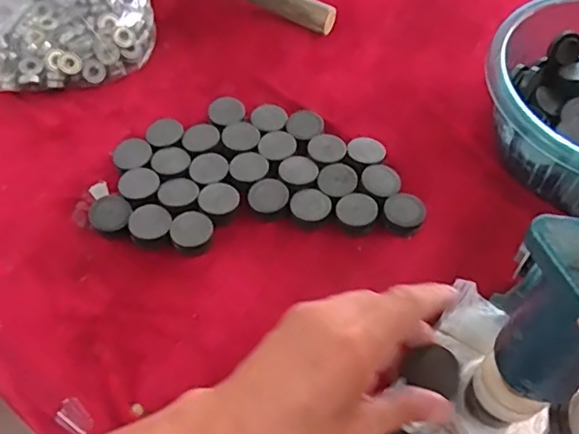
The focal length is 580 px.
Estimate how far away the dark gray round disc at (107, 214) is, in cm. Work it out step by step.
Endpoints: (88, 212), (131, 212)
Real size ≈ 3.5 cm
Apparent size = 131 − 88 = 43 px
Depth = focal length × real size ÷ apparent size = 580 × 3.5 ÷ 43 = 47.2 cm
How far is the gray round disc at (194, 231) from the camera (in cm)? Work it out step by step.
Endpoints: (169, 231), (213, 231)
Real size ≈ 3.5 cm
Apparent size = 213 − 169 = 44 px
Depth = focal length × real size ÷ apparent size = 580 × 3.5 ÷ 44 = 46.1 cm
